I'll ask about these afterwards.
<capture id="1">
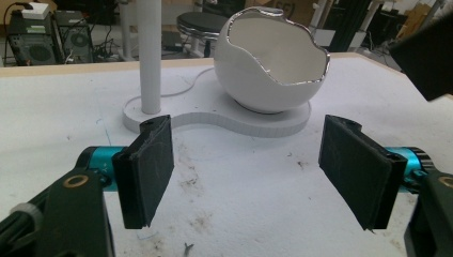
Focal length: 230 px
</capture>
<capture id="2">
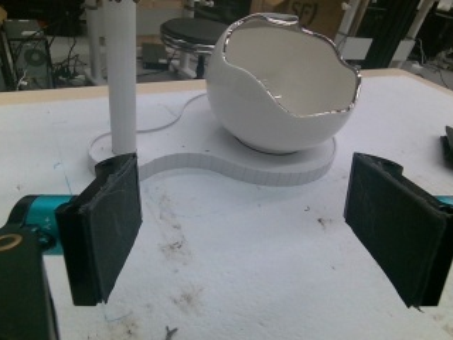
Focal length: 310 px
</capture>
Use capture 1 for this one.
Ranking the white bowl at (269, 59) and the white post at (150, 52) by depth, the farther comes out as the white bowl.
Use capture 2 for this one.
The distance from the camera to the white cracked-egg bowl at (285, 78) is 0.33 m.
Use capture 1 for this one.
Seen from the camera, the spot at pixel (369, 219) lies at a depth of 0.08 m.
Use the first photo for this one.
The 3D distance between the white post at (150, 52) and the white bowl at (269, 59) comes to 0.18 m.
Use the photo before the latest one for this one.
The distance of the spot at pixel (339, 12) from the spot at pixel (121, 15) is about 1.92 m.
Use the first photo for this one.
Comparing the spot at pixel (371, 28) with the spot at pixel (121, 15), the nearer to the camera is the spot at pixel (121, 15).
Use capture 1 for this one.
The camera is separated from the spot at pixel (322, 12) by 2.07 m.
